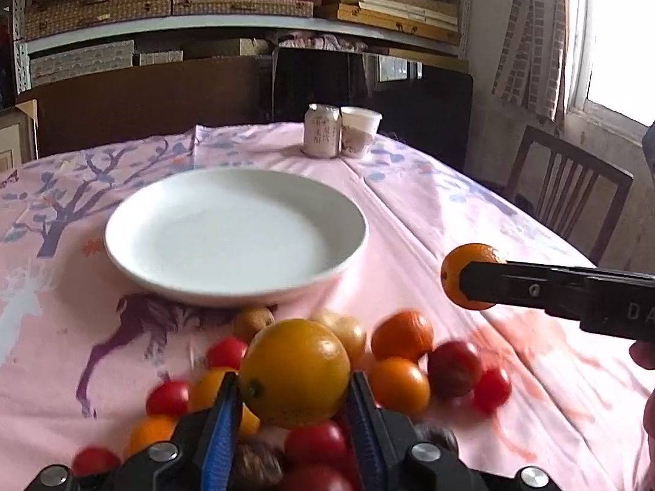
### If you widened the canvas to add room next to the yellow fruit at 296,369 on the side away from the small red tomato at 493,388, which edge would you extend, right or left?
left

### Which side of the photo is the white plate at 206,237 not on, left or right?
right

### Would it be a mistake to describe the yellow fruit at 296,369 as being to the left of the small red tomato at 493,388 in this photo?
no

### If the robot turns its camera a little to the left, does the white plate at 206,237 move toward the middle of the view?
yes

